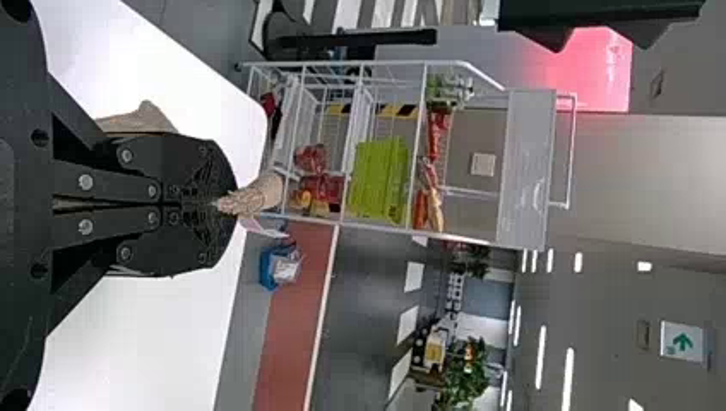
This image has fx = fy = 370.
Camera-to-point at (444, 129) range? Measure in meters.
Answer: 1.60
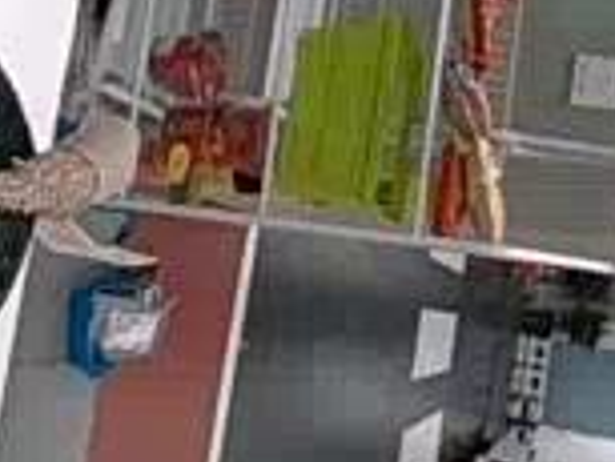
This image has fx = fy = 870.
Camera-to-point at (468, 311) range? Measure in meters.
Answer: 9.32
